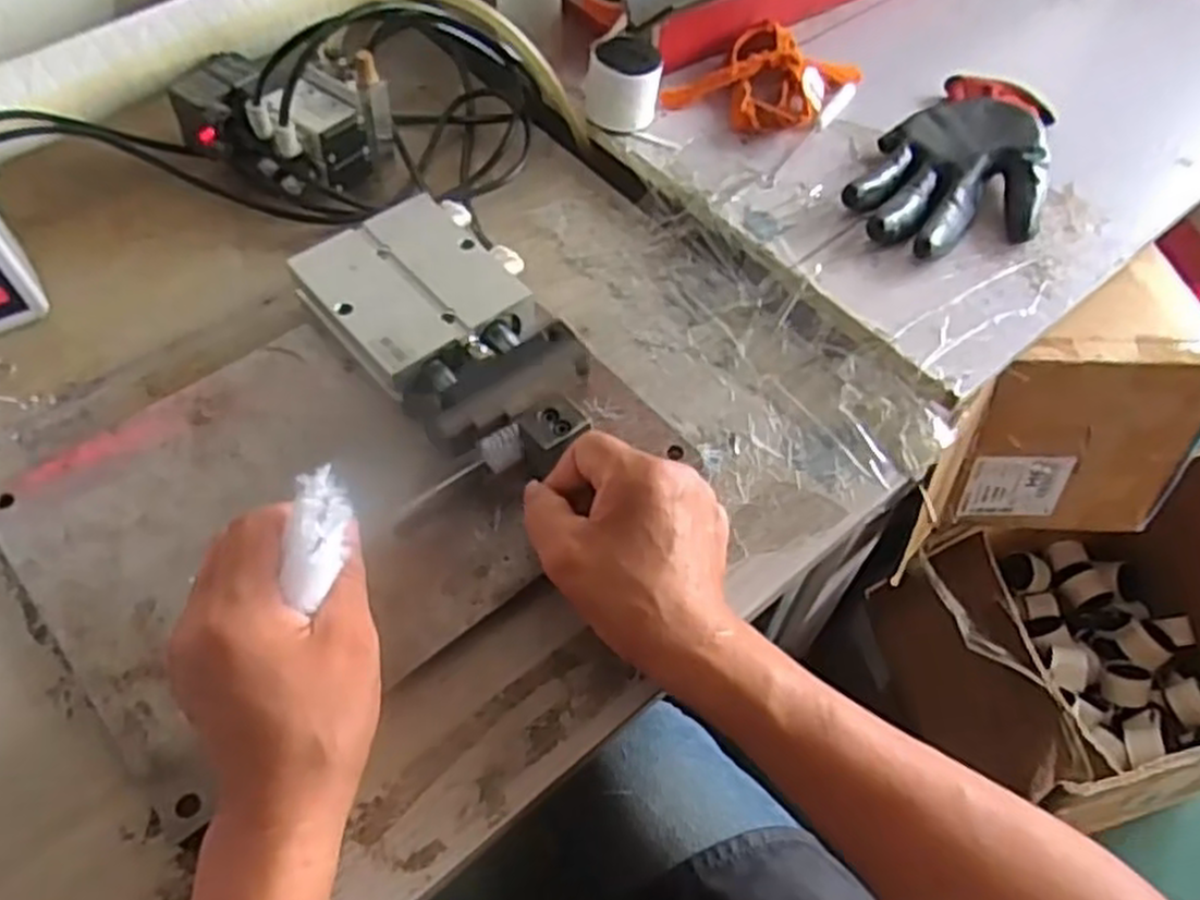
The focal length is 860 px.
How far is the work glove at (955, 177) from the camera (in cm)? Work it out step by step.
Edges: (841, 190), (1047, 189)
Physical span ≈ 14.3 cm
Span in pixels = √((1047 - 841)² + (190 - 189)²) = 206 px
Distance from the camera = focal length · physical span / span in pixels = 860 · 14.3 / 206 = 59.7 cm
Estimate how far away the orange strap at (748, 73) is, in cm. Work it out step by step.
Edges: (660, 104), (860, 71)
Physical span ≈ 15.1 cm
Span in pixels = √((860 - 660)² + (104 - 71)²) = 203 px
Distance from the camera = focal length · physical span / span in pixels = 860 · 15.1 / 203 = 64.0 cm
